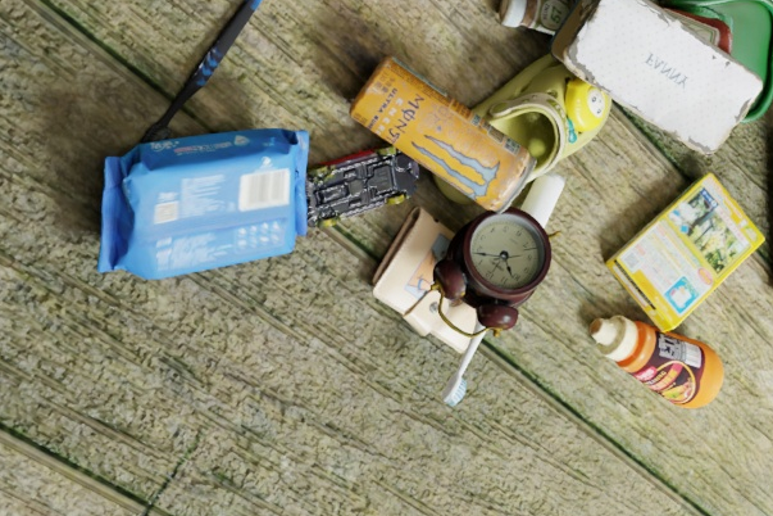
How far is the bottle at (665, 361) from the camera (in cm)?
112.7
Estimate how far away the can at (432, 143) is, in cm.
93.0
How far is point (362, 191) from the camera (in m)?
0.920
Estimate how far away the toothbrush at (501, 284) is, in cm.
100.6
